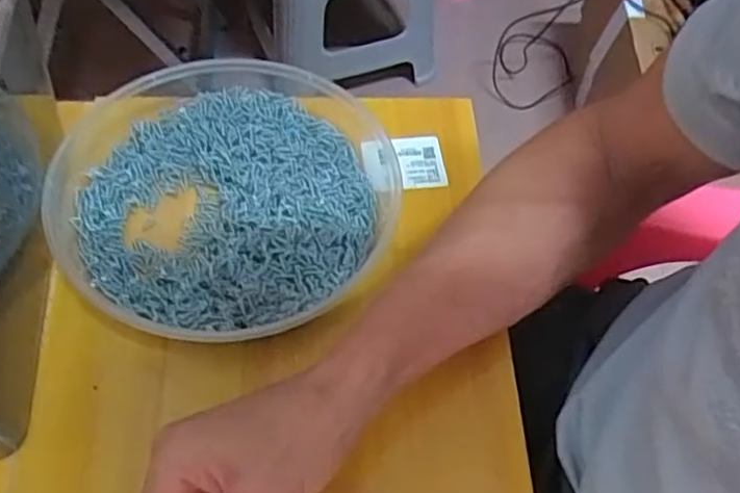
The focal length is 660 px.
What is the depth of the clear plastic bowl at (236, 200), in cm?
44.7
